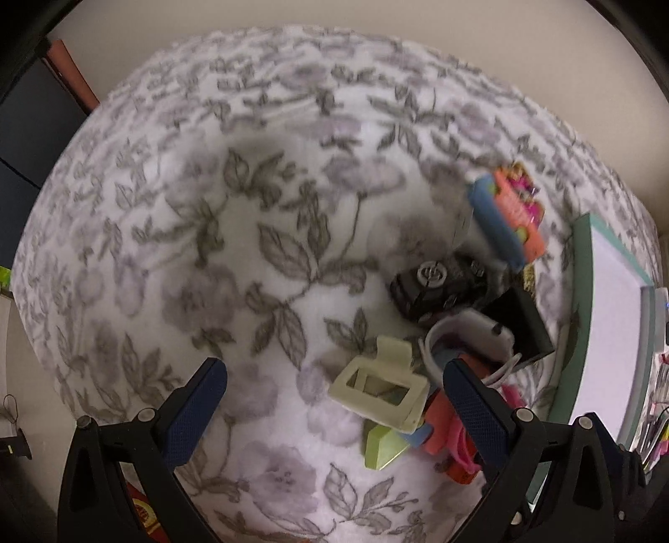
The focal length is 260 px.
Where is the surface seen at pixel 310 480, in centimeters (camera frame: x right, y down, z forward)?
(-1.7, 14.1, 14.9)

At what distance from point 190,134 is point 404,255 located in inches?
10.13

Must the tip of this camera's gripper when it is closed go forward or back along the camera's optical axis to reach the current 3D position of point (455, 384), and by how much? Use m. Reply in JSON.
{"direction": "back", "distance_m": 0.035}

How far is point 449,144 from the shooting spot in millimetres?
202

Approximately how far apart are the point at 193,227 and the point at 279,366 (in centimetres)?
13.4

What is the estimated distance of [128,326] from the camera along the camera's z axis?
17.3 cm

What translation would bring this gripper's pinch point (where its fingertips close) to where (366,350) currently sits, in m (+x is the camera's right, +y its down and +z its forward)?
(0.023, 0.008, 0.039)

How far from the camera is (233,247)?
18.5 cm

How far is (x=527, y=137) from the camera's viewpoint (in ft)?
0.684

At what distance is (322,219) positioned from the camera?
18.9 cm

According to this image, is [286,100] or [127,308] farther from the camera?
[286,100]

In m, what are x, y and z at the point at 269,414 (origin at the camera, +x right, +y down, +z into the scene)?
(-0.045, 0.089, 0.160)

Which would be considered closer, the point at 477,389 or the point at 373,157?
the point at 477,389

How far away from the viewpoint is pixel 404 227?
0.613ft

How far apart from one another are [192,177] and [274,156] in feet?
0.268

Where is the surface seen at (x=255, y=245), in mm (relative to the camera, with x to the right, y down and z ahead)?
(-58, -31, 185)

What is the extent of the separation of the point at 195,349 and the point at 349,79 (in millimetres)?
319

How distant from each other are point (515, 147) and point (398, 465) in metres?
0.334

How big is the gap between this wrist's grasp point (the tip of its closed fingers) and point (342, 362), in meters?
0.041

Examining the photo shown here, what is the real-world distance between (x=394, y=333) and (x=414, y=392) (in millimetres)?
48

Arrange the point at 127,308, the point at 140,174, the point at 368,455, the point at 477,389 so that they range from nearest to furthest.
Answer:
the point at 477,389 < the point at 368,455 < the point at 127,308 < the point at 140,174

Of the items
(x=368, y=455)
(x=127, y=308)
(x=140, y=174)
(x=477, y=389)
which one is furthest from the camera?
(x=140, y=174)

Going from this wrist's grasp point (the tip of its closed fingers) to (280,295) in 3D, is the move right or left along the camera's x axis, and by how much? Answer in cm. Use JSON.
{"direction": "left", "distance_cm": 3.7}

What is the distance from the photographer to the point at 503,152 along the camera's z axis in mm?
203

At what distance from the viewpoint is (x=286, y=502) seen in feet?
0.471

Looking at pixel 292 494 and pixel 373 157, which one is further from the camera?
pixel 373 157

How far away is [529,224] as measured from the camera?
5.42 inches
